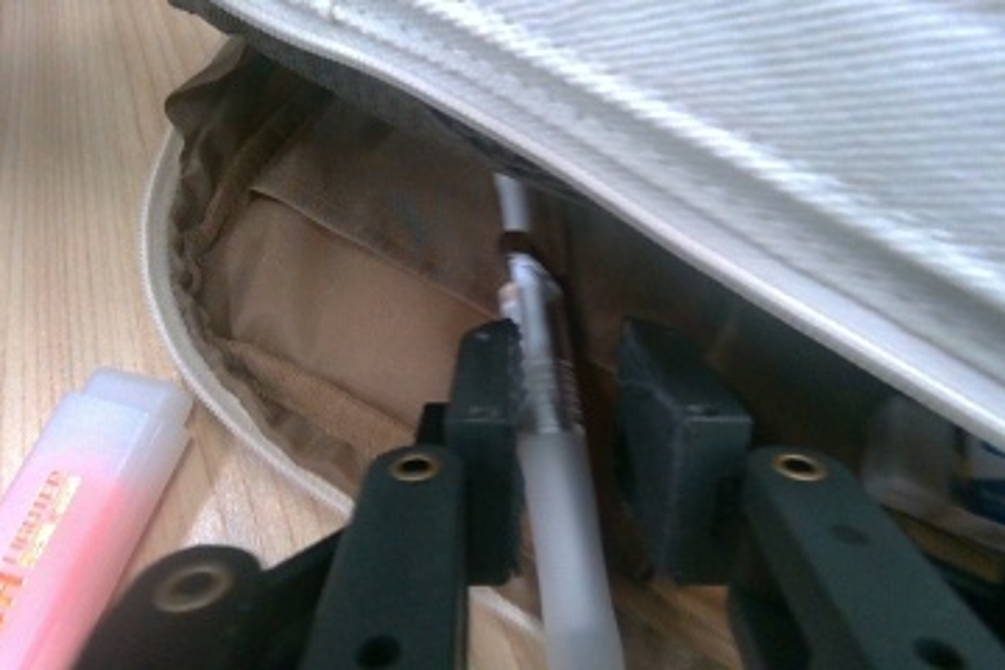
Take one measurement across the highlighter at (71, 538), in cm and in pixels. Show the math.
Physical span ~ 2.5 cm
Edges: (4, 498), (122, 569)
Span in pixels = sqrt((122 - 4)**2 + (569 - 498)**2) = 138 px
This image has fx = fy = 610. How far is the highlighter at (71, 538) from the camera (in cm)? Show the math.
Depth = focal length * physical span / span in pixels = 610 * 2.5 / 138 = 11.1 cm
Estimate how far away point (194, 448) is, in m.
0.128
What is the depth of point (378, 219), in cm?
14.1
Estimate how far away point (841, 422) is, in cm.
11.1
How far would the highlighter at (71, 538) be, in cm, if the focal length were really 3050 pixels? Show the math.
Depth = focal length * physical span / span in pixels = 3050 * 2.5 / 138 = 55.3 cm
